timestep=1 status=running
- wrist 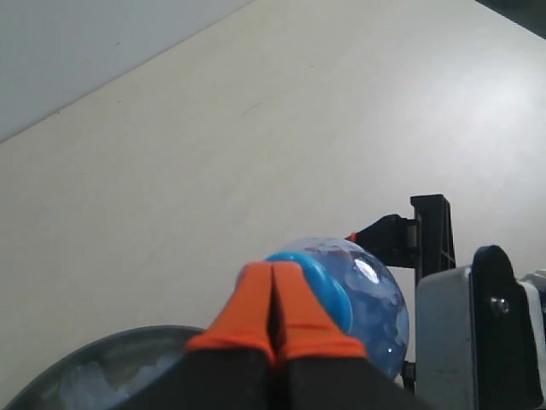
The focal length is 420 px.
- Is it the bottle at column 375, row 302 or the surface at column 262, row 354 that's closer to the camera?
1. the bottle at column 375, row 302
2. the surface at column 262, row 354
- 2.
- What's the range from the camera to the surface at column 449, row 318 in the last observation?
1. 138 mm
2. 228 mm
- 1.
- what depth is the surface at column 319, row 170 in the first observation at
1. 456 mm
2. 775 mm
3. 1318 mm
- 1.
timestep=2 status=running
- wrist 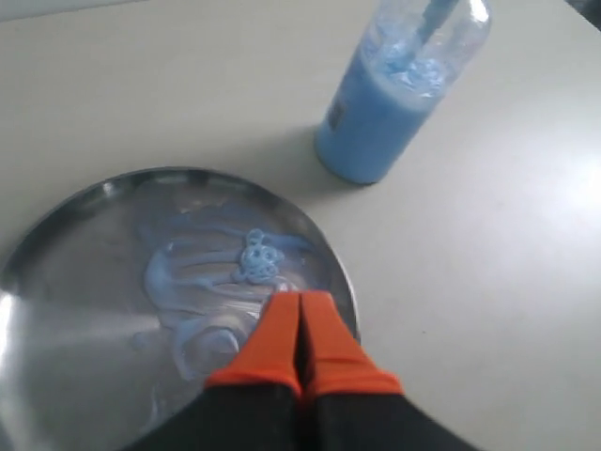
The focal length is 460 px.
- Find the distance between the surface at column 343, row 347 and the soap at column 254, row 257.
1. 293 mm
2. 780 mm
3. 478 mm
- 1.
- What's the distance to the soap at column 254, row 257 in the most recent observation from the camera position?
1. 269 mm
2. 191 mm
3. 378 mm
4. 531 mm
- 3.
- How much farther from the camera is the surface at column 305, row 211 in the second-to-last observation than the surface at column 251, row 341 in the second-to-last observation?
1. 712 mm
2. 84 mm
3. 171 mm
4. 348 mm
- 4.
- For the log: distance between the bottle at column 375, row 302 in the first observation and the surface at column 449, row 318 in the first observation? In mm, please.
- 28 mm
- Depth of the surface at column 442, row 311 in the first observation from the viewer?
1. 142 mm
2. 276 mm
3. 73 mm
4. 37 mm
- 1.
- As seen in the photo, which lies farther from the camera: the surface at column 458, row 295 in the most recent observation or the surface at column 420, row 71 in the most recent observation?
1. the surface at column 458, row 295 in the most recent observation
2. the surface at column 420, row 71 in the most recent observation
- 1.
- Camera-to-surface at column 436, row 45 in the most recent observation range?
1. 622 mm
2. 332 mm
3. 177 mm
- 2.
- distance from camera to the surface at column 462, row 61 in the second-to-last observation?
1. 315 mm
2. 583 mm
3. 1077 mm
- 2.
